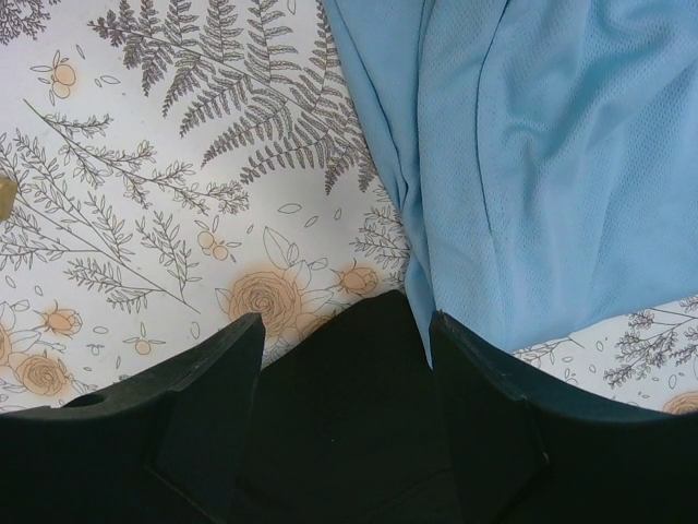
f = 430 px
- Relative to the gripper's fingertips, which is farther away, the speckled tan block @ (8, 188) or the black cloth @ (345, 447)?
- the speckled tan block
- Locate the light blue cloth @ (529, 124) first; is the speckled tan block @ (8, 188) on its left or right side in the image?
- left
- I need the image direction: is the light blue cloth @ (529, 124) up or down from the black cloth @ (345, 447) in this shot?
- up
